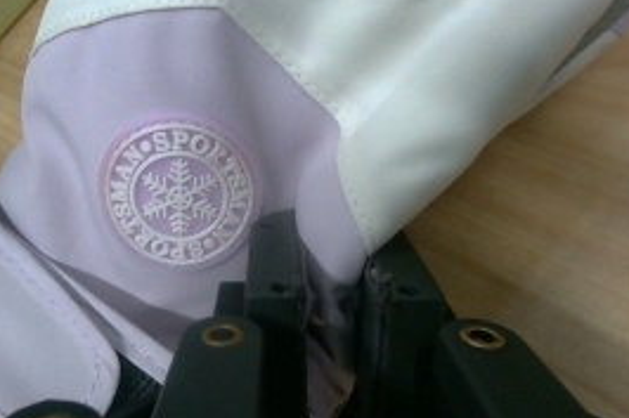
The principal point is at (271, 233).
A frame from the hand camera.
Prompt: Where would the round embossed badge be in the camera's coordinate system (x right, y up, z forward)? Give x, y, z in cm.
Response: -1.6, 0.9, 8.8

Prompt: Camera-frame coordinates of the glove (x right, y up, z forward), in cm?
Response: -0.2, 2.5, 8.7

